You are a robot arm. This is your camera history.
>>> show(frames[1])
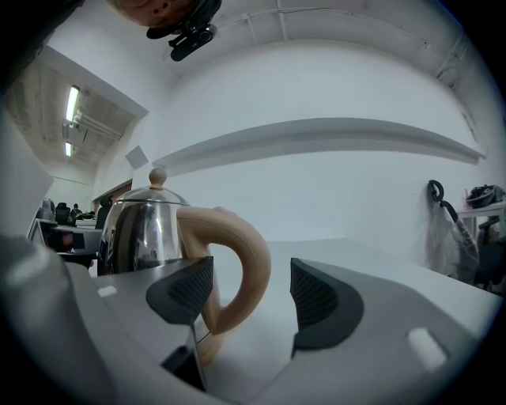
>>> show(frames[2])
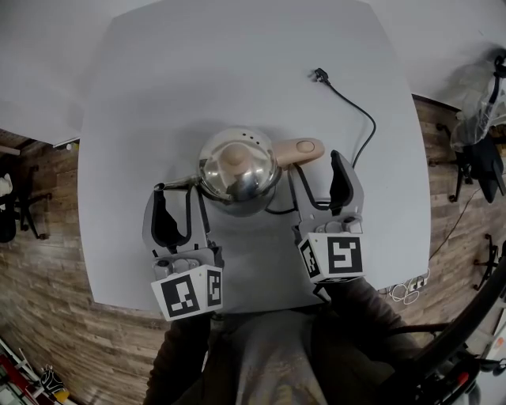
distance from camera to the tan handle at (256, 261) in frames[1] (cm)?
10.0 cm
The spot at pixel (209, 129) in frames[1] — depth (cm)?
79.7 cm
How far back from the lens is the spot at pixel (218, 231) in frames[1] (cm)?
10.1 cm
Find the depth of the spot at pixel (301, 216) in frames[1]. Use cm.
70.9 cm
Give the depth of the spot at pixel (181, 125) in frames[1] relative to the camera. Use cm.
91.2 cm
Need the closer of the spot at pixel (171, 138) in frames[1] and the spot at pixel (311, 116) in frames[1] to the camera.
the spot at pixel (311, 116) in frames[1]
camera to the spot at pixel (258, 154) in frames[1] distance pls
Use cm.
82.2 cm
